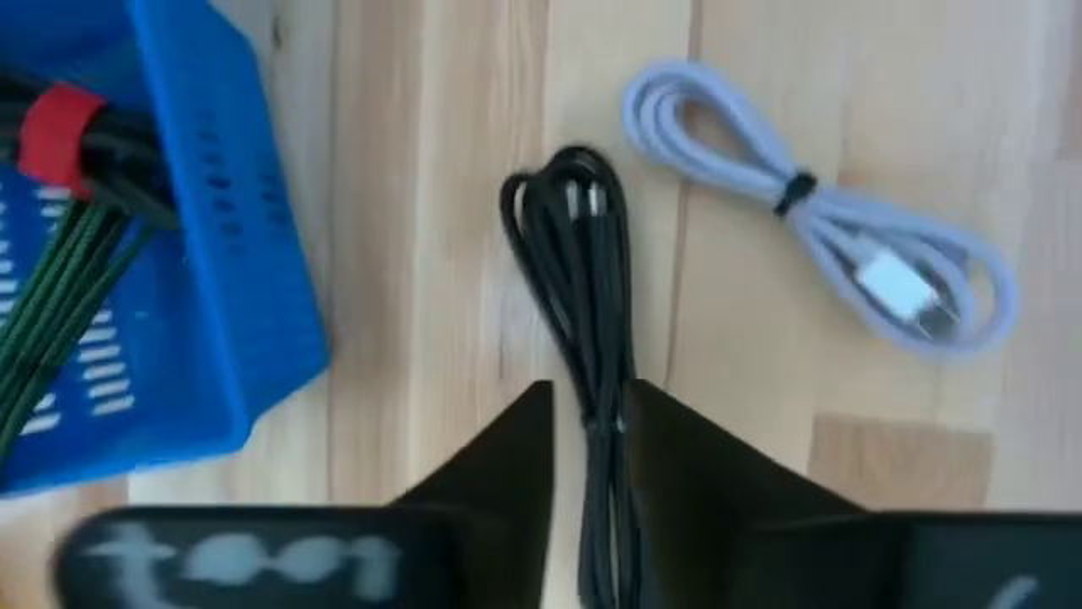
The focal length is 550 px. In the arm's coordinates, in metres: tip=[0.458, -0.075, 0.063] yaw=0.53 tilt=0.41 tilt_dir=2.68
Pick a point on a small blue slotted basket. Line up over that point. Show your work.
Small blue slotted basket: pixel (153, 322)
Where the gripper would land: (621, 374)
Error right in the image ≈ -0.187 m
Error up in the image ≈ 0.015 m
Image right, in the arm's axes = (cos(yaw), sin(yaw)) = (cos(0.53), sin(0.53)) = (0.863, 0.506)
Image up, in the arm's axes = (-sin(yaw), cos(yaw)) = (-0.506, 0.863)
Move = error right × image right + error up × image up = -0.187 × (0.863, 0.506) + 0.015 × (-0.506, 0.863) = (-0.169, -0.082) m
Target = tip + move = (0.458, -0.075) + (-0.169, -0.082) = (0.289, -0.157) m
Distance to move = √((-0.169)² + (-0.082)²) = 0.188 m
Lined up before moving (within 0.02 m)? 0.188 ≥ 0.02, so no
